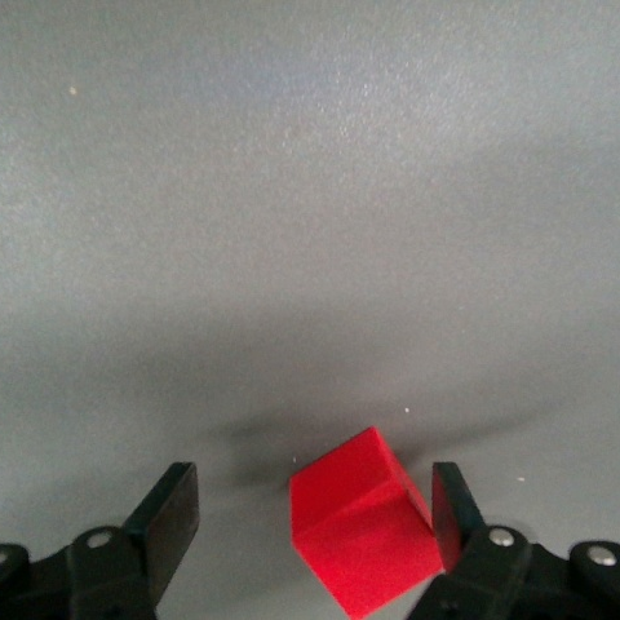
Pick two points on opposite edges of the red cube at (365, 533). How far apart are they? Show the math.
Physical size ~ 4.7 cm
Edges: (319, 460), (403, 593)
Apparent size = sqrt((403 - 319)**2 + (593 - 460)**2) = 157 px
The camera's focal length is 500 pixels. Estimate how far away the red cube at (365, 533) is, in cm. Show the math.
Distance = focal length * physical size / apparent size = 500 * 4.7 / 157 = 15.0 cm
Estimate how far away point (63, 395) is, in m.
0.16
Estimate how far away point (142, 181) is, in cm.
14.9
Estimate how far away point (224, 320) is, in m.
0.16
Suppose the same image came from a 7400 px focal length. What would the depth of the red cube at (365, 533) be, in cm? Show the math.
Distance = focal length * physical size / apparent size = 7400 * 4.7 / 157 = 221.5 cm
